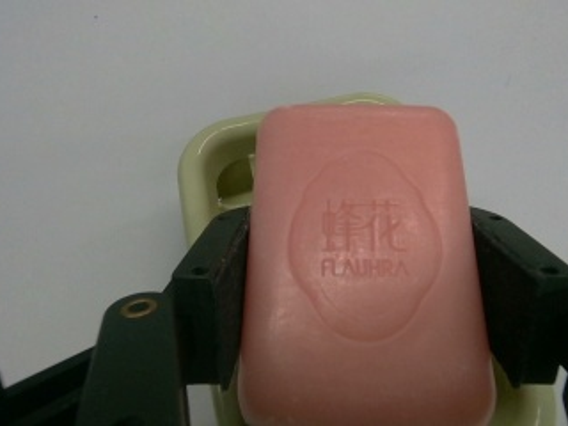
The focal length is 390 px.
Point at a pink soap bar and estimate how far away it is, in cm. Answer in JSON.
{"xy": [364, 350], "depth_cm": 6.7}
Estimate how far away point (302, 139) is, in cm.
8.1
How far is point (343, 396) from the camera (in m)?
0.07
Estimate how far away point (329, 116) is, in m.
0.08
